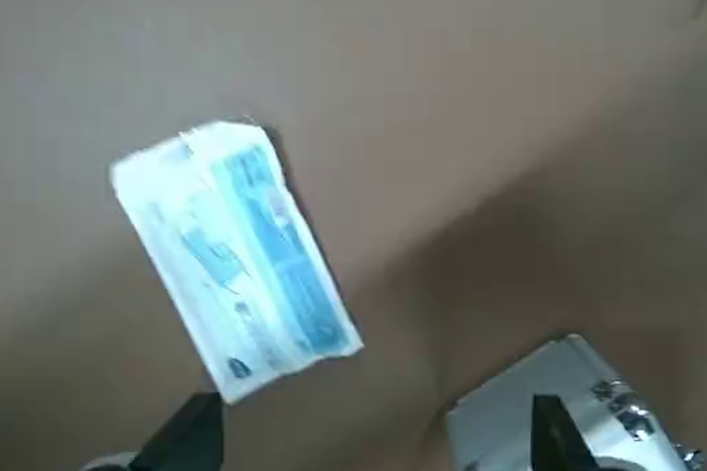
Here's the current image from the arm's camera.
how far in front of the tool tip is the flat packet, along the approach
Answer in mm.
318 mm along the approach axis.

How far to the left or right of where the gripper is pointing is the flat packet, in mm?
Roughly 150 mm left.

